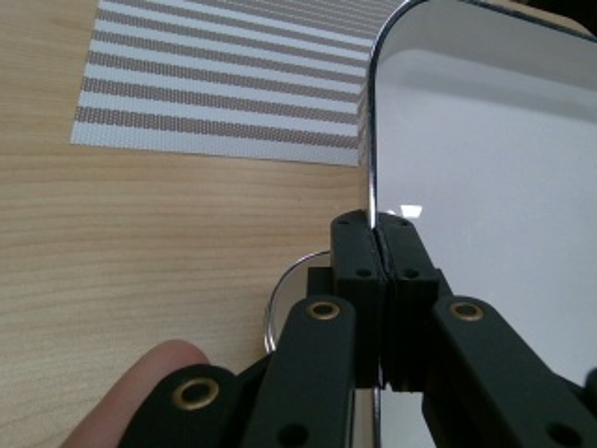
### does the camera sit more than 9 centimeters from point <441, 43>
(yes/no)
yes

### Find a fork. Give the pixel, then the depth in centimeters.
not in view

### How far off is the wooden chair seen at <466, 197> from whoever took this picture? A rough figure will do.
not in this picture

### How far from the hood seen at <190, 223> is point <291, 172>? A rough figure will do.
hood not found

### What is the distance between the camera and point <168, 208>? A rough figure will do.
18 centimeters

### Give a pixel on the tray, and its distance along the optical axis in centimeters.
<515, 187>, 15 centimeters

